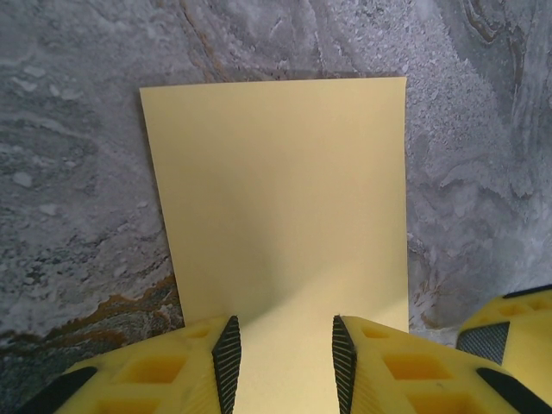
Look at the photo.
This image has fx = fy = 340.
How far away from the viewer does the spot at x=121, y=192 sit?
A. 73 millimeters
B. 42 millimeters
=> A. 73 millimeters
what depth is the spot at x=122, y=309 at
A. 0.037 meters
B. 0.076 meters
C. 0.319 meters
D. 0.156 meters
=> B. 0.076 meters
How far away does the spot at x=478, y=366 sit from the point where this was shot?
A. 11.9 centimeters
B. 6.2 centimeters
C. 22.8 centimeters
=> B. 6.2 centimeters
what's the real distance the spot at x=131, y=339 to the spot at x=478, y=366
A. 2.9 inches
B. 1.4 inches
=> A. 2.9 inches
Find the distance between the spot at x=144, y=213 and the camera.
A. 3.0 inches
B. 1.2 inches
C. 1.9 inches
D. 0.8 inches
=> A. 3.0 inches
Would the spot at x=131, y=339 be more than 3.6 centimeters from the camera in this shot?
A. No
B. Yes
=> B. Yes
